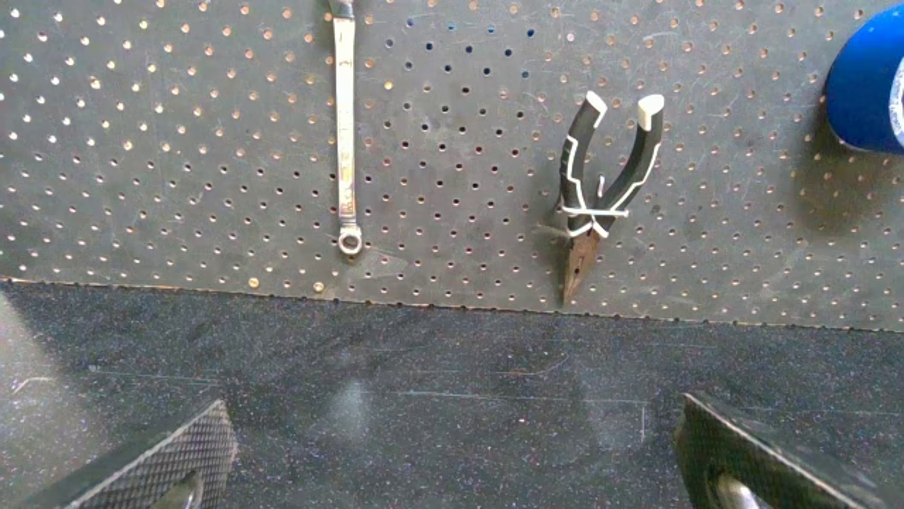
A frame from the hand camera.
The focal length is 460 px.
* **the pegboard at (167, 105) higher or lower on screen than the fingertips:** higher
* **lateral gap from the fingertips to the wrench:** left: 77 millimeters
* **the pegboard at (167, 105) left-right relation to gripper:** left
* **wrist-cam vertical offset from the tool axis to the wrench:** up: 65 millimeters
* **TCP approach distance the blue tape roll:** 250 millimeters
